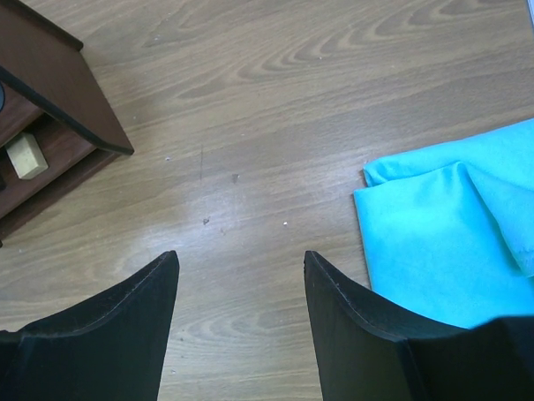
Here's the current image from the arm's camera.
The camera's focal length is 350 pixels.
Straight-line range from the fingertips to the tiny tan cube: 23.9 centimeters.
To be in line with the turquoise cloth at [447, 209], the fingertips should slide 14.1 centimeters to the right.
